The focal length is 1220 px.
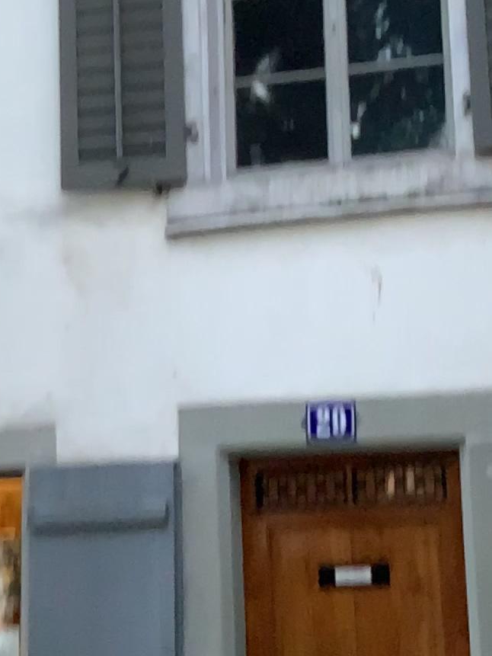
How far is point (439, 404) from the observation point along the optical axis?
479 cm

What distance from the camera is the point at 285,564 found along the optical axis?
199 inches

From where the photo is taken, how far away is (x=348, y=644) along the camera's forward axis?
4.96m

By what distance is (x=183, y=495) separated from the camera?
508 cm

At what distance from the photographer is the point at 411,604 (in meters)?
4.92

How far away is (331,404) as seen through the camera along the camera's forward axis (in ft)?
16.0
